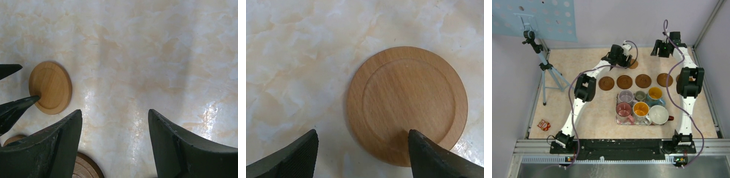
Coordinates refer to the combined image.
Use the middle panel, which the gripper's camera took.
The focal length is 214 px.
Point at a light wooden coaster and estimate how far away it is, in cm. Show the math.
Pixel: (406, 105)
Opposite edges: (350, 128), (461, 80)
Size in pixels = sqrt((461 - 350)**2 + (128 - 80)**2) = 121 px
True size ~ 9.1 cm
Depth = focal length * true size / size in pixels = 214 * 9.1 / 121 = 16.1 cm
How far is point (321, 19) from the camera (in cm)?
17.0
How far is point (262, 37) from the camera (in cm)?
16.6
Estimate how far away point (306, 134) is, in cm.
13.5
